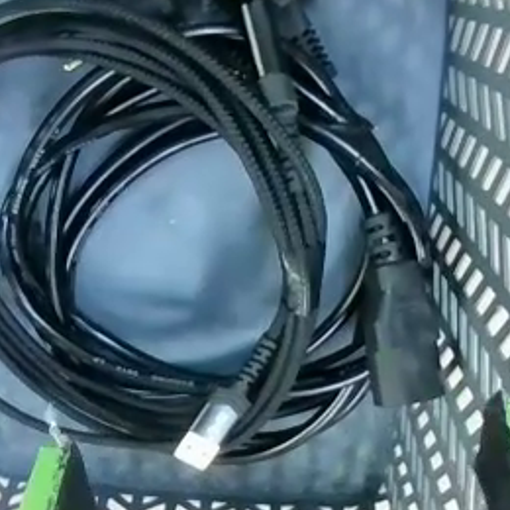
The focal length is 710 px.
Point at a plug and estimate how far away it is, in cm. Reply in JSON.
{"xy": [397, 308], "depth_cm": 20.8}
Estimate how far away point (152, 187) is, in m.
0.275
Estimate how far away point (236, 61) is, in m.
0.216
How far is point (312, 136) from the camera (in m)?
0.222
